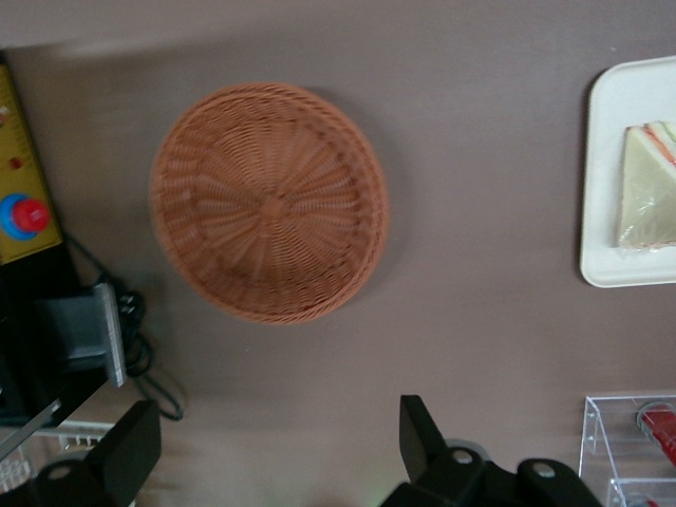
Let me know the depth of the surface at column 220, row 99. [inches] Roughly is fine. Spell it out.
Eighteen inches
farther from camera: the surface at column 266, row 180 than the surface at column 465, row 491? Yes or no?
Yes
What distance is the surface at column 11, row 360 from the camera at (inches)? Roughly is fine. Spell it out.
Twenty inches
Which one is more in the foreground, the surface at column 419, row 22 or the surface at column 105, row 447?
The surface at column 105, row 447
Let me know the depth of the surface at column 57, row 119. [inches] Roughly is fine. Spell it out.
Twenty-one inches
What is the true 3D distance from the surface at column 419, row 22 to the surface at column 266, row 180 (inches)? Roughly is fine. Spell it out.
Ten inches
